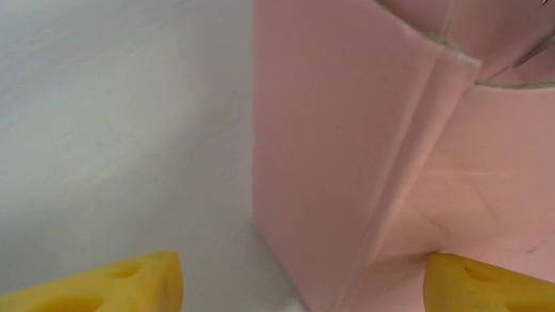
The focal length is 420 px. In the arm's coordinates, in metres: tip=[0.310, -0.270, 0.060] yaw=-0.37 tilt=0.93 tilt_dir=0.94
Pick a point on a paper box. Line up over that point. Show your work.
Paper box: at (331, 137)
Spot straight below the gripper: (259, 282)
Gap right in the picture ≈ -0.004 m
Gap up in the picture ≈ 0.021 m
Picture right, in the arm's axes = (cos(yaw), sin(yaw)) = (cos(-0.37), sin(-0.37)) = (0.932, -0.362)
Picture up, in the arm's axes = (-sin(yaw), cos(yaw)) = (0.362, 0.932)
Move = gap right · picture right + gap up · picture up = -0.004 · (0.932, -0.362) + 0.021 · (0.362, 0.932) = (0.004, 0.021) m
New position = tip + move = (0.310, -0.270) + (0.004, 0.021) = (0.314, -0.249) m
Distance to move = √(0.004² + 0.021²) = 0.021 m
Lined up before moving (within 0.02 m)? 0.021 ≥ 0.02, so no
